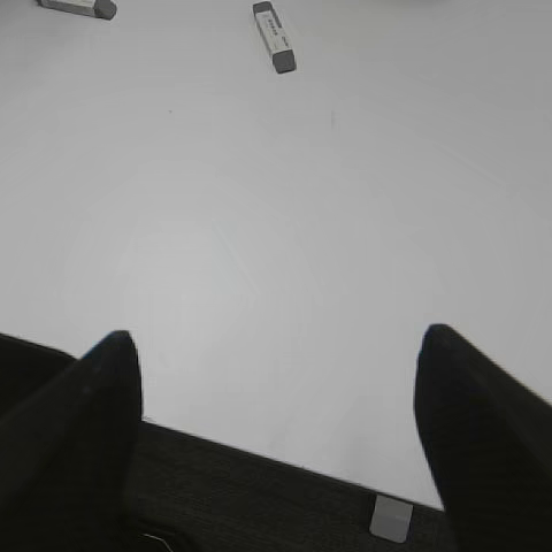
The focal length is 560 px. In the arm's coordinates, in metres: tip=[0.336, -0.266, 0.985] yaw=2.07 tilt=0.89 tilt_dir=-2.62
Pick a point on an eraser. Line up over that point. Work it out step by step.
Eraser: pixel (268, 22)
Spot straight below the gripper: (285, 473)
Gap right in the picture ≈ -0.010 m
Gap up in the picture ≈ 0.322 m
Picture right, in the arm's axes = (cos(yaw), sin(yaw)) = (cos(2.07), sin(2.07)) = (-0.479, 0.878)
Picture up, in the arm's axes = (-sin(yaw), cos(yaw)) = (-0.878, -0.479)
Move = gap right × picture right + gap up × picture up = -0.010 × (-0.479, 0.878) + 0.322 × (-0.878, -0.479) = (-0.278, -0.163) m
Target = tip + move = (0.336, -0.266) + (-0.278, -0.163) = (0.058, -0.429) m
Distance to move = √((-0.278)² + (-0.163)²) = 0.322 m
Lined up before moving (within 0.02 m)? 0.322 ≥ 0.02, so no
